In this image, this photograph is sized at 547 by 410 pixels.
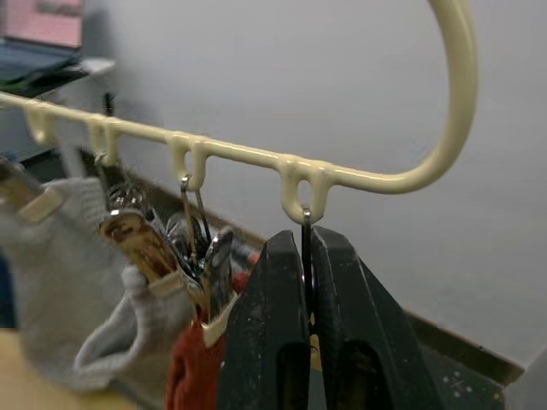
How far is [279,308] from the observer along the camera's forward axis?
6.5cm

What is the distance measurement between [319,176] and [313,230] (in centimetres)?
1.8

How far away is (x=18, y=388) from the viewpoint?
0.269 meters

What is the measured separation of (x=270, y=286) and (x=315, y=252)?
20mm

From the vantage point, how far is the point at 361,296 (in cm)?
6.7

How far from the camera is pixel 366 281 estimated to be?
0.072 metres

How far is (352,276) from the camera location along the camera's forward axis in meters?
0.072

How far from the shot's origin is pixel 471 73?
7.2cm

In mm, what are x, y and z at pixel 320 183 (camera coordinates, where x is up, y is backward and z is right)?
(6, -102, 14)

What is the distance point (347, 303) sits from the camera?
0.215ft

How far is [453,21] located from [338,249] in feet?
0.180

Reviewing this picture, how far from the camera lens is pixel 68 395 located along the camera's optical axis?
26.6cm

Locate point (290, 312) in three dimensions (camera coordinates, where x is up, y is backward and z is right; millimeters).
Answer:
(-21, -64, 3)

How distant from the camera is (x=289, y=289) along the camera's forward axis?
0.069 m

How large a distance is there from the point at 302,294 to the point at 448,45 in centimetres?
6.4

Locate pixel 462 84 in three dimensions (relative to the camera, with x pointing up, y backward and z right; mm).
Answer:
(26, -73, 42)
